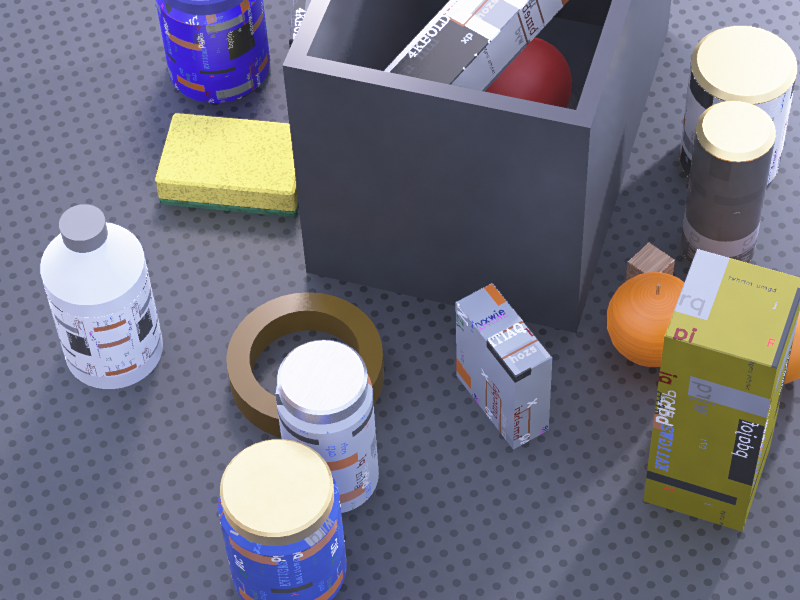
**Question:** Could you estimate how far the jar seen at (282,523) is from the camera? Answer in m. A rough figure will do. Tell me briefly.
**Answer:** Depth: 1.2 meters.

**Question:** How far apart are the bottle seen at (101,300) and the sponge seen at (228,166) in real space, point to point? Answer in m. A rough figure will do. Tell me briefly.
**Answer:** That's roughly 0.2 meters.

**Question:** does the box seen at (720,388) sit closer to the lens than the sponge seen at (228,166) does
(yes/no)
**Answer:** Yes

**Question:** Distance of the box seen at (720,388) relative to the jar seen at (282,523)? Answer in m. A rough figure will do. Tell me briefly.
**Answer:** About 0.3 meters.

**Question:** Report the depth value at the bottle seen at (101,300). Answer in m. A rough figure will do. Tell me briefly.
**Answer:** I'd say 1.3 meters.

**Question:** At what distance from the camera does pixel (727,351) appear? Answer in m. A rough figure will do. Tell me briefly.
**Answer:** It's 1.2 meters away.

